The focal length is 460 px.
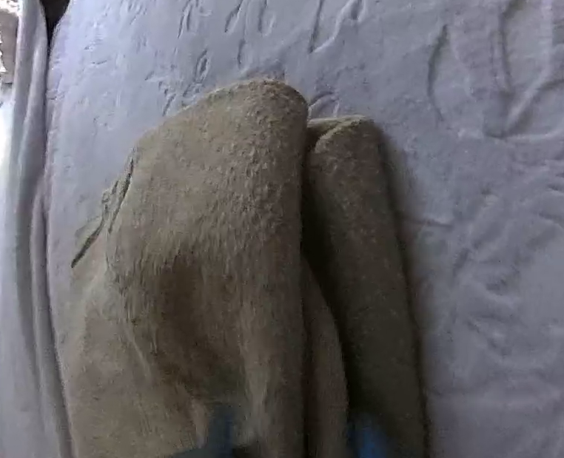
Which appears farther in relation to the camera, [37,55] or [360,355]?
[37,55]

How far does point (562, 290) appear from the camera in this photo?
91 millimetres

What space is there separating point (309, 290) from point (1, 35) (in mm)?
1035

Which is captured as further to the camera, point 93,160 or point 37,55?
point 37,55

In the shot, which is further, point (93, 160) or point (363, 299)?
point (93, 160)

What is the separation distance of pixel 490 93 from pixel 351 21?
0.064 meters

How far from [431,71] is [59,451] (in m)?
0.466

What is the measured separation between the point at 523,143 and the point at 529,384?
0.060 m

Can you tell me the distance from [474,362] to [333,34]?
122 mm

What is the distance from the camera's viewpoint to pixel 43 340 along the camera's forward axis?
17.66 inches

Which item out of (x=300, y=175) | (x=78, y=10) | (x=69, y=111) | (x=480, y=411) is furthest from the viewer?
(x=78, y=10)

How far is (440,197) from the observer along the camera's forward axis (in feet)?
0.394

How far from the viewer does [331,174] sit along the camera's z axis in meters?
0.124

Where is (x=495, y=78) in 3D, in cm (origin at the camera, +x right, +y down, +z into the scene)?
(5.7, -4.3, 10.9)

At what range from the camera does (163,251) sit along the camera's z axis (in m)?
0.133

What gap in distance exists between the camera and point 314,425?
102mm

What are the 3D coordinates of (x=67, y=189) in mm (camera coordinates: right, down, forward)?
(-216, -46, 426)

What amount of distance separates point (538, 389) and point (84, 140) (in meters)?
0.410

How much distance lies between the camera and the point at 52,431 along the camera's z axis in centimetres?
40.2

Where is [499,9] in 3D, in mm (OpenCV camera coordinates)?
(60, -65, 108)

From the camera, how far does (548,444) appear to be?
86mm

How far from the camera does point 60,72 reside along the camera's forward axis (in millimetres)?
560

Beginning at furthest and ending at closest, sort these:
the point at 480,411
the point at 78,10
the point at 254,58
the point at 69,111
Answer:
the point at 78,10 > the point at 69,111 > the point at 254,58 > the point at 480,411
